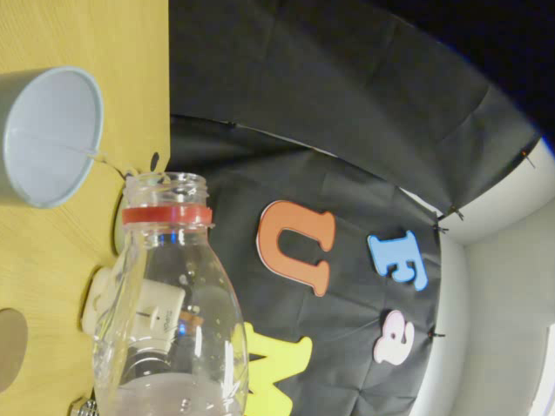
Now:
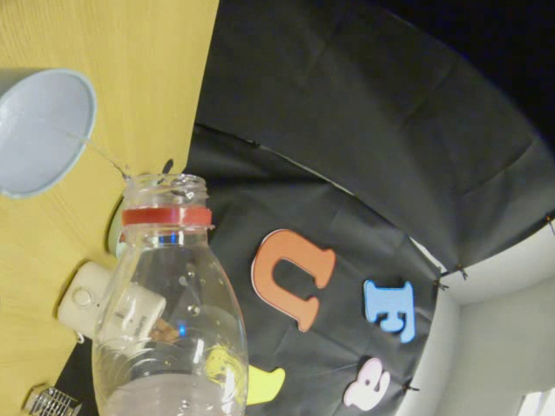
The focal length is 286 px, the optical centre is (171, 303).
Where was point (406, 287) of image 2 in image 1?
[408, 236]
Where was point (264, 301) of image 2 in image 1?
[276, 273]
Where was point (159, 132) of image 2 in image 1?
[140, 127]
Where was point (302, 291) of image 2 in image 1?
[311, 257]
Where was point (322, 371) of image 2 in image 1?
[347, 332]
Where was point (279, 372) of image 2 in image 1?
[305, 341]
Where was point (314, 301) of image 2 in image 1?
[323, 265]
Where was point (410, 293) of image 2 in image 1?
[414, 241]
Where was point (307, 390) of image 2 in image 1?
[336, 353]
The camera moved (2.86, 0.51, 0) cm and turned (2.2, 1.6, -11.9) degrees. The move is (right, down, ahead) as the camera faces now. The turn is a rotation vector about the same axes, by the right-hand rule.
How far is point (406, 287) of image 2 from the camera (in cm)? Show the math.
In image 1: (408, 236)
Lens distortion: too large to triangulate
Estimated depth ≈ 102.2 cm
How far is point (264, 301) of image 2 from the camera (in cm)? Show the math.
In image 1: (276, 273)
Lens distortion: too large to triangulate
Estimated depth ≈ 87.1 cm
